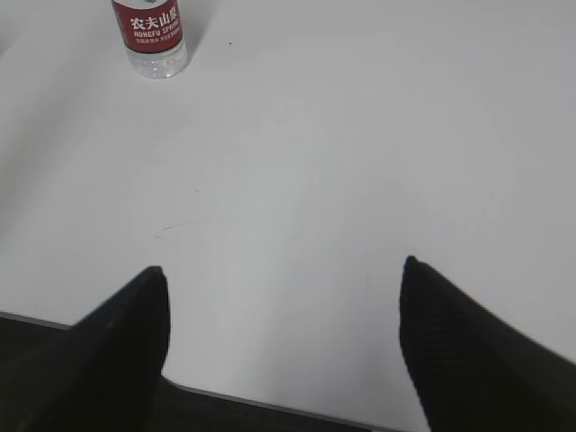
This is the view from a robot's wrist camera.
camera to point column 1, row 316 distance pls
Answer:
33.8 cm
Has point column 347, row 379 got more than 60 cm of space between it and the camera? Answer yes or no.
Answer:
no
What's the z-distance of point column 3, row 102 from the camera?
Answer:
47.4 cm
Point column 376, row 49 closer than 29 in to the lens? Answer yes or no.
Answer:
yes
